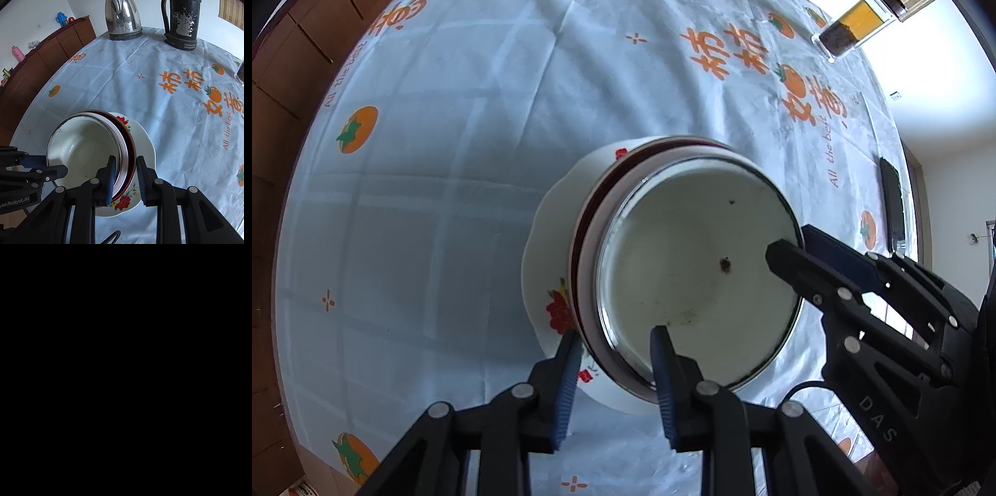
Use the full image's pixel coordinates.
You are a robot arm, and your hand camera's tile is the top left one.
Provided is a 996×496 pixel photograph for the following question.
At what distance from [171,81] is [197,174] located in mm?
227

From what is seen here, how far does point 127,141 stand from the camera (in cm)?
12.6

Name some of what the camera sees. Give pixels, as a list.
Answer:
- dark flask [181,22]
- steel kettle [121,20]

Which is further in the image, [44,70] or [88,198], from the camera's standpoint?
[44,70]

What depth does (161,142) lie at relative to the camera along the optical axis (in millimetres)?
206

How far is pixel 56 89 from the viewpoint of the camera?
0.349m

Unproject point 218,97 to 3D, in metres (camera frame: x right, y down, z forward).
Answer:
(0.256, -0.070, 0.222)

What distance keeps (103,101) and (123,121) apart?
107 mm

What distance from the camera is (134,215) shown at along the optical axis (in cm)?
15.5

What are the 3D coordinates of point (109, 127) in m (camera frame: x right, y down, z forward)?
(-0.014, 0.007, 0.126)

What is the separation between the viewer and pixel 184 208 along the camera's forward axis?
0.183 feet

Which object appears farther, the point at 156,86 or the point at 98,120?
the point at 156,86

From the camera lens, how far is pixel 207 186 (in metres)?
0.149

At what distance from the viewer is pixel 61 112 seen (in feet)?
0.960

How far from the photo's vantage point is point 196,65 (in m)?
0.283

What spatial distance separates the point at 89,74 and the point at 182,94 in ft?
0.918

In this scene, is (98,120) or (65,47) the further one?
(65,47)

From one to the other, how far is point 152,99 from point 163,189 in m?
0.214
